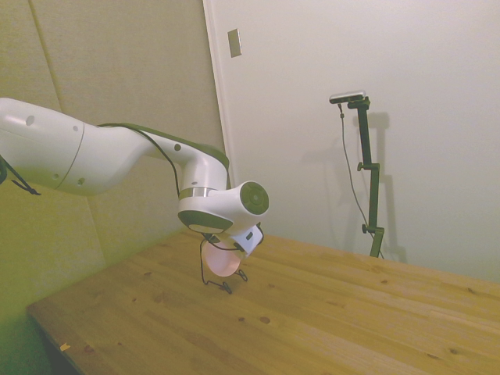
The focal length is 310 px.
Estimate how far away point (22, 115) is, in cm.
38.6
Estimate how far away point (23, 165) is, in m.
0.391
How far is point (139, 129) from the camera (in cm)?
53.1
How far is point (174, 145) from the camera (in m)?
0.580
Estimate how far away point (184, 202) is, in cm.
59.1
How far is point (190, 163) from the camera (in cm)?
62.3
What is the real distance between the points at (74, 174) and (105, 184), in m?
0.046
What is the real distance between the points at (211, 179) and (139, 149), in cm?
15.2
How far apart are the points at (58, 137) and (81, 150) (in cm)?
3.1
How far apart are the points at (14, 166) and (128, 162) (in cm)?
14.5
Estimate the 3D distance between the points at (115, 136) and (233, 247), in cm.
41.0
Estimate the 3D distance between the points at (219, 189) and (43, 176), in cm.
29.5
